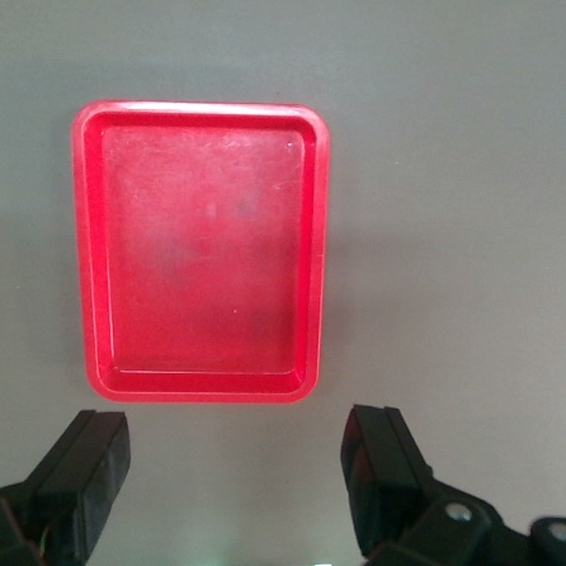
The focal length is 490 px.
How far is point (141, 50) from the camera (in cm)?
50.9
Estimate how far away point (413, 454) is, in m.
0.186
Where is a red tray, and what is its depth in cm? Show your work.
Location: (201, 197)
Opposite edges: (197, 400), (201, 103)
Apparent size = sqrt((201 - 197)**2 + (400 - 103)**2) = 297 px
True size ~ 32.9 cm
Distance from the camera = focal length * true size / apparent size = 490 * 32.9 / 297 = 54.3 cm
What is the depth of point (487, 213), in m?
0.557
